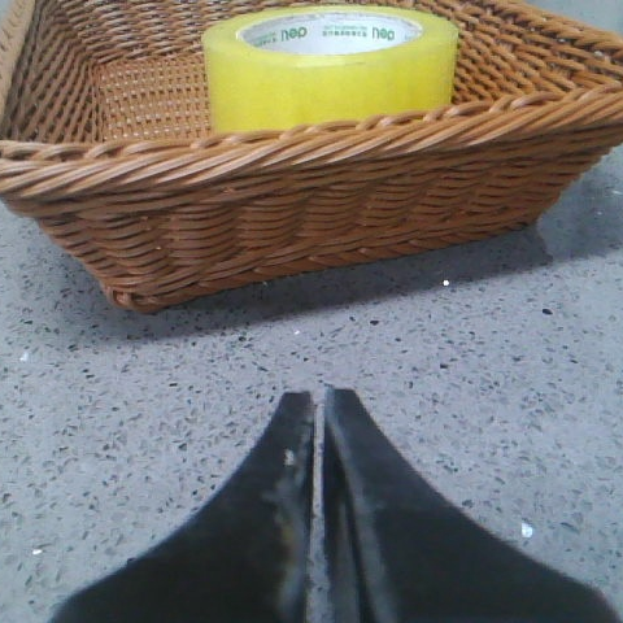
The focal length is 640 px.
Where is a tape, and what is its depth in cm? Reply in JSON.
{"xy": [330, 66], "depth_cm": 23.4}
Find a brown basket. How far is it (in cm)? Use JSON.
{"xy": [290, 195], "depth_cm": 18.7}
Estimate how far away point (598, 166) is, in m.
0.308
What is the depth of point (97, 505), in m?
0.157
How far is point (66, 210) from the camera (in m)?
0.172
